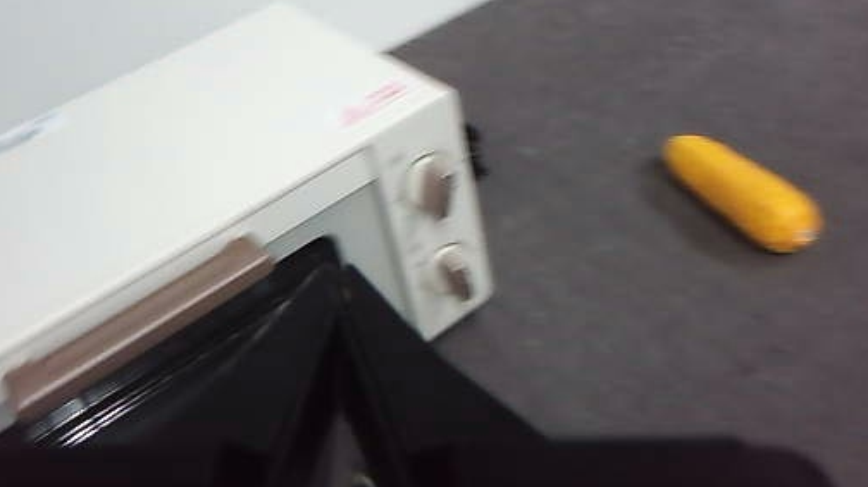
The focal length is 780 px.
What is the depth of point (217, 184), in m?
0.43
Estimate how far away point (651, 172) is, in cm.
65.1
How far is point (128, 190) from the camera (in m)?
0.45
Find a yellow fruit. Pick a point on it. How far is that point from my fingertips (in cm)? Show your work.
Where the fingertips would meet: pixel (342, 321), depth ≈ 12.3 cm
Yellow fruit: pixel (758, 200), depth ≈ 54.7 cm
Forward = object depth - fingertip depth = 54.7 - 12.3 = 42.4 cm
Right of the fingertips ≈ 29.2 cm
Down from the fingertips ≈ 1.7 cm
Total distance = √(forward² + right² + down²) = √(42.4² + 29.2² + 1.7²) = 51.5 cm
